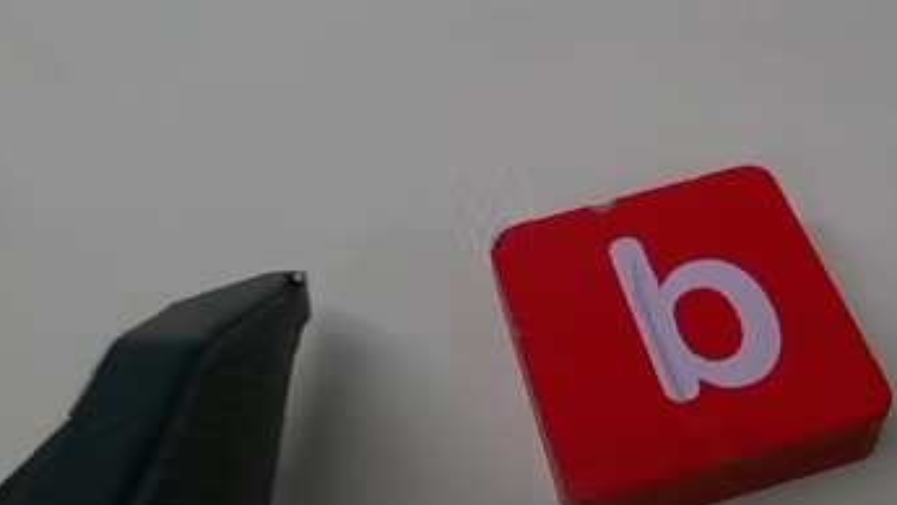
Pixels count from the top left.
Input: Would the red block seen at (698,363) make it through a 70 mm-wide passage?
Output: yes
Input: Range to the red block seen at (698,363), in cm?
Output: 10.3 cm
